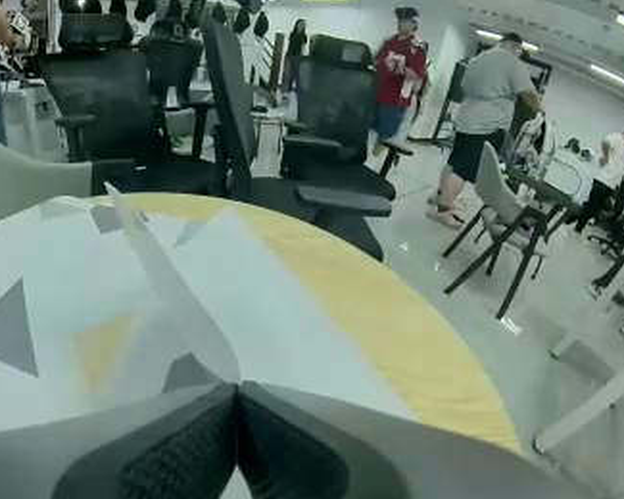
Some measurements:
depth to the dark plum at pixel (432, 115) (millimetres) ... No dark plum visible
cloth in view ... Yes
